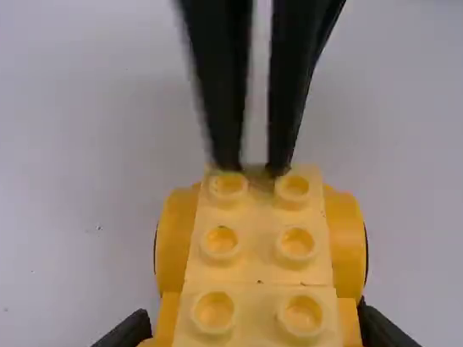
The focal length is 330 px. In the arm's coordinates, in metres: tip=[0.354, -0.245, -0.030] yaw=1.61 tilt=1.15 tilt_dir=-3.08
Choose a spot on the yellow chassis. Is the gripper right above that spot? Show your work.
Yellow chassis: pixel (257, 292)
Where the gripper would land: (253, 326)
Gap right in the image ~ 0.004 m
Gap up in the image ~ -0.006 m, after correcting for the viewing angle (in raw pixels, the point is above the landing spot)
Image right, in the arm's axes = (cos(yaw), sin(yaw)) = (cos(1.61), sin(1.61)) = (-0.039, 0.999)
Image up, in the arm's axes = (-sin(yaw), cos(yaw)) = (-0.999, -0.039)
Move = gap right * image right + gap up * image up = 0.004 * (-0.039, 0.999) + (-0.006) * (-0.999, -0.039) = (0.006, 0.004) m
New position = tip + move = (0.354, -0.245) + (0.006, 0.004) = (0.360, -0.241) m
Length of the move = sqrt(0.006**2 + 0.004**2) = 0.007 m
Lined up (within 0.02 m)? 0.007 < 0.02, so yes
